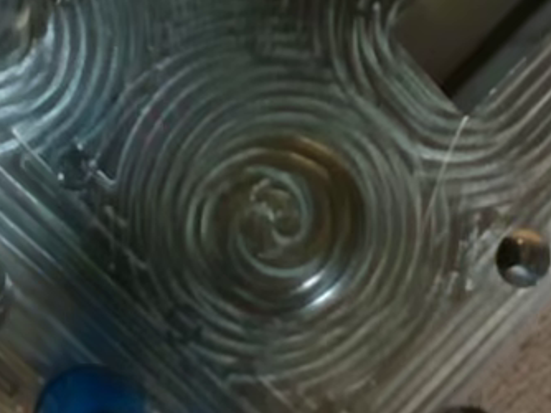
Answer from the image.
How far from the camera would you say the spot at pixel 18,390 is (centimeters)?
Around 16.4cm.
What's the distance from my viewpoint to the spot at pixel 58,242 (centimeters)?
Roughly 16.3cm from the viewpoint.
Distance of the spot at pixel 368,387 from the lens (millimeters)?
It's 180mm away.
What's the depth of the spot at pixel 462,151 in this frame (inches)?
Its depth is about 7.1in.
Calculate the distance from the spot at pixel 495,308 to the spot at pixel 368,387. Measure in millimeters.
It comes to 28mm.
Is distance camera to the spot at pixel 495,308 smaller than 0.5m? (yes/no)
Yes.
